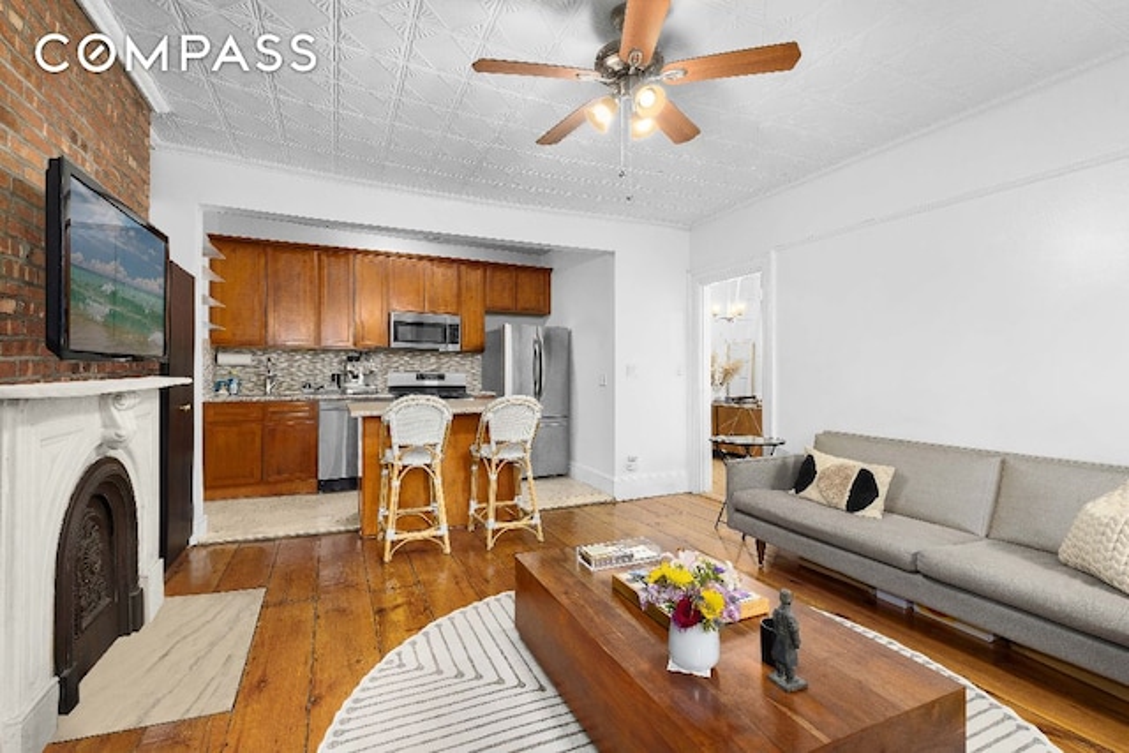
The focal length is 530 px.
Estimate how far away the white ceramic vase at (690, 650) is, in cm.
149.7
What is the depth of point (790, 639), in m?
1.451
